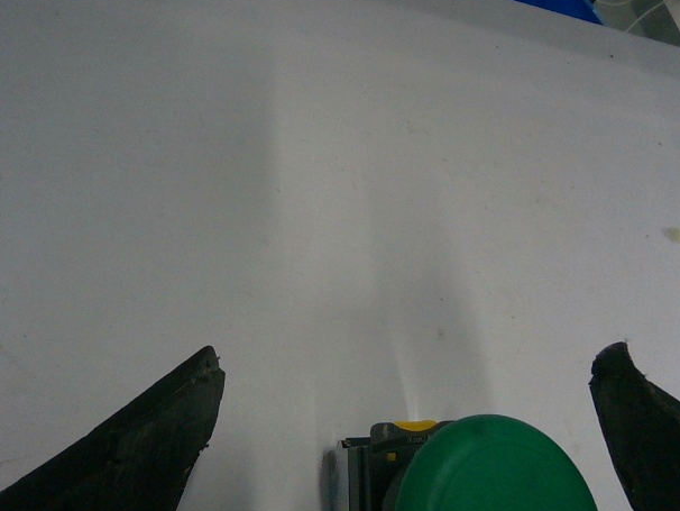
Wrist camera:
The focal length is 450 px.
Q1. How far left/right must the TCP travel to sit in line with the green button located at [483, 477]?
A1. Right by 1 cm.

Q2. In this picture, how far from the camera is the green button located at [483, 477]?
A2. About 7 cm.

